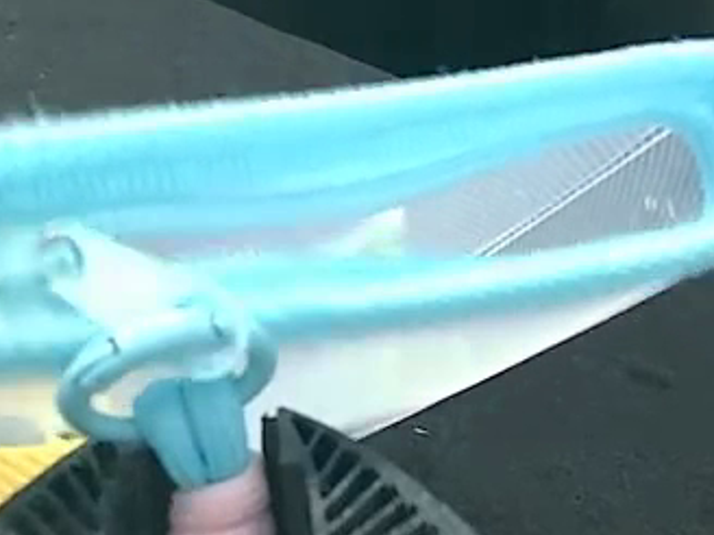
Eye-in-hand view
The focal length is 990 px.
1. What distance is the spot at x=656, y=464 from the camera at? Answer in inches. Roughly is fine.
13 in.
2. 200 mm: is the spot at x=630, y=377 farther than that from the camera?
Yes.
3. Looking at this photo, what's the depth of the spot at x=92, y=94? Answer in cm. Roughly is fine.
45 cm.
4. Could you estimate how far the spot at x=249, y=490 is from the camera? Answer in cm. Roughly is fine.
12 cm.
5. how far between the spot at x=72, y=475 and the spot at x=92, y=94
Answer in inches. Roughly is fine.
14 in.
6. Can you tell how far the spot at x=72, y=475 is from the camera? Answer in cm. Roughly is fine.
11 cm.
